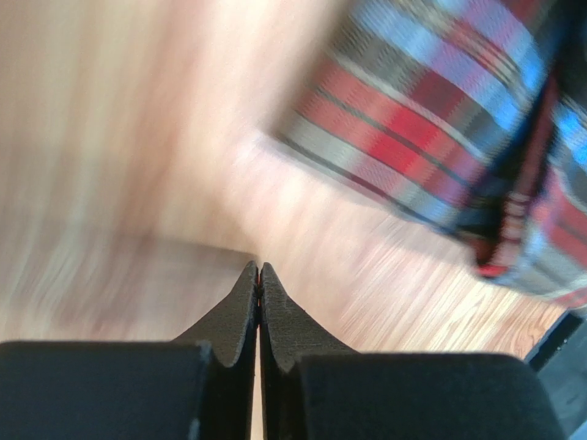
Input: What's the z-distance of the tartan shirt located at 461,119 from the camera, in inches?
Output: Approximately 5.5 inches.
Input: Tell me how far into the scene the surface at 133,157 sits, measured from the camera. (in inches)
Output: Approximately 4.6 inches.
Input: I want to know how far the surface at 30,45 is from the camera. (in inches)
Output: Approximately 3.7 inches.
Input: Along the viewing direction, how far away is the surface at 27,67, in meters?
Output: Approximately 0.095 meters.
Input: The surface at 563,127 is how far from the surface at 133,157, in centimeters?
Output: Approximately 14.7 centimeters.
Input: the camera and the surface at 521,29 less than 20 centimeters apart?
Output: Yes.
